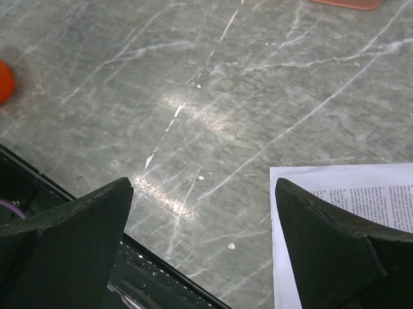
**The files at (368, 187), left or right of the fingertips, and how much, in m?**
right 0.212 meters

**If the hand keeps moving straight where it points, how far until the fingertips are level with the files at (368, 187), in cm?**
9.9 centimeters

